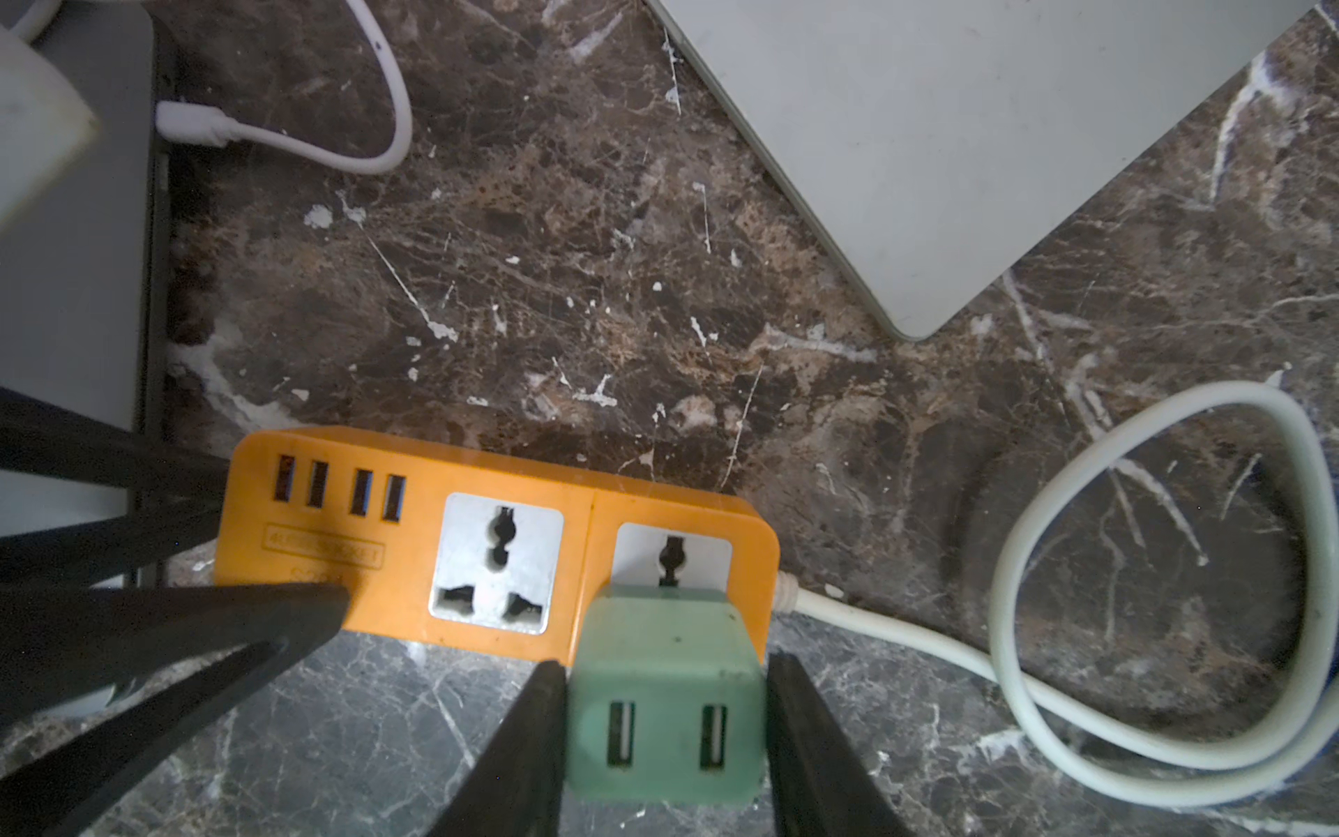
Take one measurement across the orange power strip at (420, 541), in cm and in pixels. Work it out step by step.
Real size ≈ 15.7 cm
Edge pixels: (224, 507), (771, 603)
Size in the image = √((771 - 224)² + (603 - 507)²) = 555 px
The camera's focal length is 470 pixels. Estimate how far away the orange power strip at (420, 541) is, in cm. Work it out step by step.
Depth = focal length × real size / size in the image = 470 × 15.7 / 555 = 13.3 cm
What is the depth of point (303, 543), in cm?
13.2
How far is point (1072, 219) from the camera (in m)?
0.173
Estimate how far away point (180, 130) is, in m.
0.151
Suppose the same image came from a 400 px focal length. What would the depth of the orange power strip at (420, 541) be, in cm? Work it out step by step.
Depth = focal length × real size / size in the image = 400 × 15.7 / 555 = 11.3 cm
